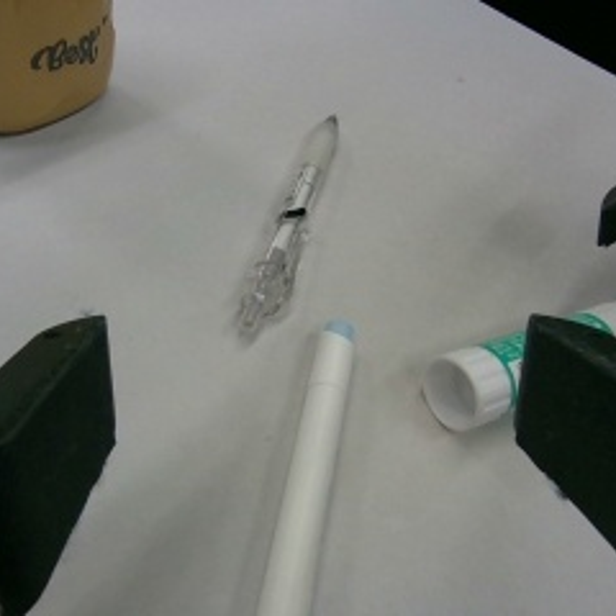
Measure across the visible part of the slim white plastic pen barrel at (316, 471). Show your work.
Actual size ~ 1.2 cm
Edge pixels: (291, 466), (332, 474)
Apparent size = sqrt((332 - 291)**2 + (474 - 466)**2) = 42 px
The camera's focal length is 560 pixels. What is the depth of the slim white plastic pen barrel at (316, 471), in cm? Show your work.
Distance = focal length * actual size / apparent size = 560 * 1.2 / 42 = 16.0 cm
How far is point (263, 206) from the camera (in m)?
0.237
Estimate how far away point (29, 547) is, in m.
0.068
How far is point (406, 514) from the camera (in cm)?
16.5
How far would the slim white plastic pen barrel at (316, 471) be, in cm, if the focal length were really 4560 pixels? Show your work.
Distance = focal length * actual size / apparent size = 4560 * 1.2 / 42 = 130.3 cm
